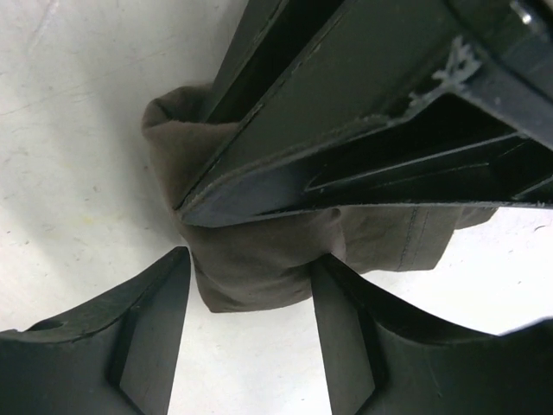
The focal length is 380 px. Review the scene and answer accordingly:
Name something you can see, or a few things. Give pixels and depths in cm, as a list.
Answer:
- underwear [264,259]: 12.1 cm

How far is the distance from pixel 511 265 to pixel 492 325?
76mm

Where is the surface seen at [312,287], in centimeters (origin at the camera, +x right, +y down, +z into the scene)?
(1.3, 2.8, 13.5)

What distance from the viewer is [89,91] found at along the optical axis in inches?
4.08

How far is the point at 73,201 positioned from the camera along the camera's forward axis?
0.409 feet

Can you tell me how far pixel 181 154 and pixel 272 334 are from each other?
151 mm

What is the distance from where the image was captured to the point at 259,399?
26.7 cm

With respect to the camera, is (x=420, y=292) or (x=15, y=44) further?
(x=420, y=292)

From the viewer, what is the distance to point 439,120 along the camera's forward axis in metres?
0.07

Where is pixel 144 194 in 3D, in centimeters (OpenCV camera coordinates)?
(-4.7, -0.5, 13.1)

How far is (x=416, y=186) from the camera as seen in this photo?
0.287 feet

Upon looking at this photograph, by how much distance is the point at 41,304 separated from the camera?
0.15m

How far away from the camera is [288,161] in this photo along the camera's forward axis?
0.223 ft

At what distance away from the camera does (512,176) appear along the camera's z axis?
8.7 centimetres

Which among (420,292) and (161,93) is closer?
(161,93)

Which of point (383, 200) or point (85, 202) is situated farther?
point (85, 202)

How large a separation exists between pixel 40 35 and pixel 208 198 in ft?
0.20

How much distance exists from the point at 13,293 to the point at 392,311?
145mm
